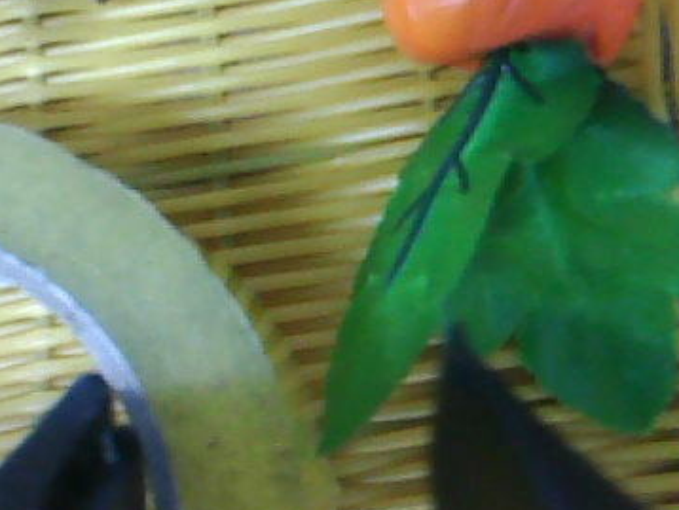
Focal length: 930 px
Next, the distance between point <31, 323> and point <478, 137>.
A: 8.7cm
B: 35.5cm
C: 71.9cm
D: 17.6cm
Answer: A: 8.7cm
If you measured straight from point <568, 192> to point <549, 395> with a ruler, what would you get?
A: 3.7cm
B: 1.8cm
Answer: A: 3.7cm
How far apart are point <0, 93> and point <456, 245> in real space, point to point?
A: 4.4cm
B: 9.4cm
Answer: B: 9.4cm
